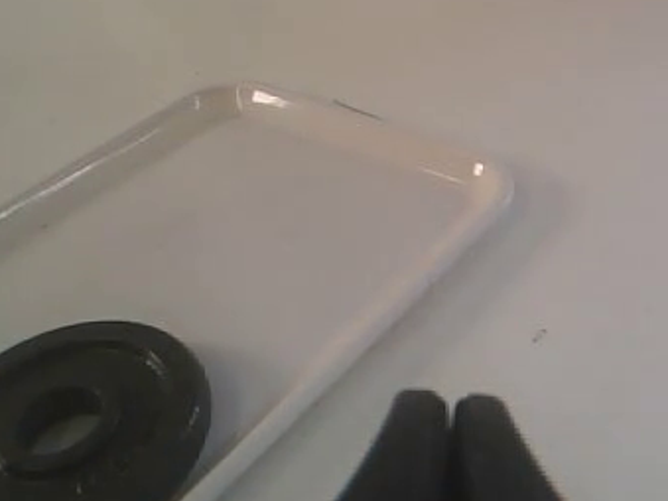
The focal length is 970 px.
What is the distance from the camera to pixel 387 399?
1.169ft

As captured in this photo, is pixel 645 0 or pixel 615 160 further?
pixel 645 0

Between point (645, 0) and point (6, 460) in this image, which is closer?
point (6, 460)

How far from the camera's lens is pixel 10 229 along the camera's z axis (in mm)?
485

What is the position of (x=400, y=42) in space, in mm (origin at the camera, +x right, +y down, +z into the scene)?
(40, -124, 573)

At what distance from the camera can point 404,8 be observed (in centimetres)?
60.9

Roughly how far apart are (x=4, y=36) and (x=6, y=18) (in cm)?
3.1

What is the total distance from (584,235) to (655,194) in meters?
0.042

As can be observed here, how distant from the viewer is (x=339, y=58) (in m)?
0.570

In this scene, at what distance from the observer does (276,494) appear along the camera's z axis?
1.095 ft

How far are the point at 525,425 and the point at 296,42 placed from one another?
0.335 meters

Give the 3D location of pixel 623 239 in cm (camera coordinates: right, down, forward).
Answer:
(12.2, -0.4, 39.9)

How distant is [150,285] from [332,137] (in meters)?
0.128

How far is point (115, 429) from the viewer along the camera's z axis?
0.340 m

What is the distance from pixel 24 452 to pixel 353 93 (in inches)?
10.64

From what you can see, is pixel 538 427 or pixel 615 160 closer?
pixel 538 427

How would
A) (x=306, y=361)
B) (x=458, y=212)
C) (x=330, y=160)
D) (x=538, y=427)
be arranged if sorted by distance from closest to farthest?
(x=538, y=427) < (x=306, y=361) < (x=458, y=212) < (x=330, y=160)

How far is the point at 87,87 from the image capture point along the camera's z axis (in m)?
0.594

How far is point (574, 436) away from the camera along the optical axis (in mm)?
326

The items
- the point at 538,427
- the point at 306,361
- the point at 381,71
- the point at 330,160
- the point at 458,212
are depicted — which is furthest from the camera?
the point at 381,71

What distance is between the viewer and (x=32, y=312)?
434 millimetres

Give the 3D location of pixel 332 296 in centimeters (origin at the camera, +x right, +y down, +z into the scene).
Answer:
(-0.1, 1.9, 40.5)

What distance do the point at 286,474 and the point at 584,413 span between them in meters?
0.104
